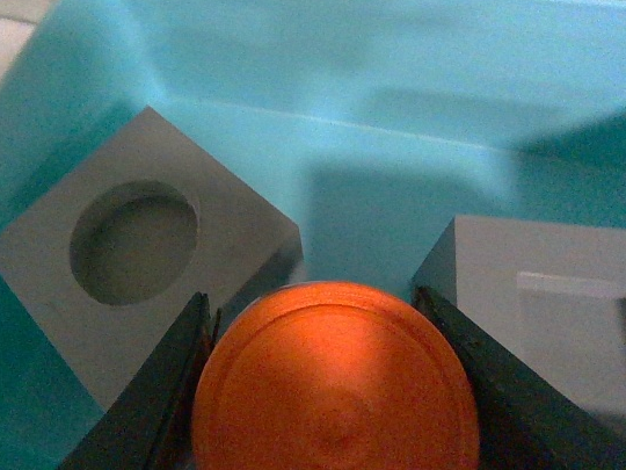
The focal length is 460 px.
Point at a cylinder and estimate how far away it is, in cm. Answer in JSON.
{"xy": [337, 377], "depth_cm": 7.5}
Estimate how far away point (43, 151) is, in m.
0.222
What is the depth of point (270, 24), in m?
0.235
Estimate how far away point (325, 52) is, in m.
0.240
